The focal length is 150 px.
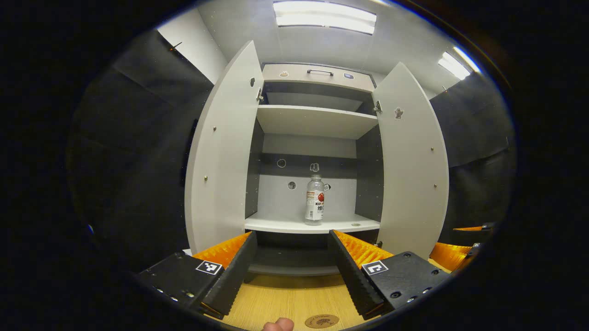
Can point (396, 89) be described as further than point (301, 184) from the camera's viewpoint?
No

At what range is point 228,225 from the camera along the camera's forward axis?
284 millimetres

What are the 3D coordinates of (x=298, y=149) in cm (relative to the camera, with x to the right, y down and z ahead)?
(2.2, -10.0, 70.2)

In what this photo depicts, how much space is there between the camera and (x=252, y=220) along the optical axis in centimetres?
47.0

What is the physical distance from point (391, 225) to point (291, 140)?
1.951ft

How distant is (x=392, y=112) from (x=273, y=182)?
0.593 m

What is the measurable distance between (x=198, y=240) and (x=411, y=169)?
50.2 cm

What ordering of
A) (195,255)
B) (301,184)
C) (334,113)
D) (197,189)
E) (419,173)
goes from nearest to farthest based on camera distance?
(195,255)
(197,189)
(419,173)
(334,113)
(301,184)

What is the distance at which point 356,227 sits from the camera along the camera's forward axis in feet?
1.345

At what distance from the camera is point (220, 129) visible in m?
0.236

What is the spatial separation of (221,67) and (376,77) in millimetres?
2066

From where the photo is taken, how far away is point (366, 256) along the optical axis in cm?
8.3

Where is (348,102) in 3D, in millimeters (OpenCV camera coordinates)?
(264, -359, 608)

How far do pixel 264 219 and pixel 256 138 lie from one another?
358mm

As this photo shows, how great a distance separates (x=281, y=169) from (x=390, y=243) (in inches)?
22.54

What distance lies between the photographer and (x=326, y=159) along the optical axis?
70.0cm

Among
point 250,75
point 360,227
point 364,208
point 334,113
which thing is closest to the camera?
point 250,75

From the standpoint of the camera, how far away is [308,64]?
20.42 inches

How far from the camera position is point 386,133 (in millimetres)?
427

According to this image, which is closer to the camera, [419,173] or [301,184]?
[419,173]

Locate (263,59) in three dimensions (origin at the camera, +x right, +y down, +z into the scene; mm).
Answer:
(-444, -1805, 1558)

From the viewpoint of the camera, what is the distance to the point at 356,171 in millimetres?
697

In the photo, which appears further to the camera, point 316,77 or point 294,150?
point 294,150
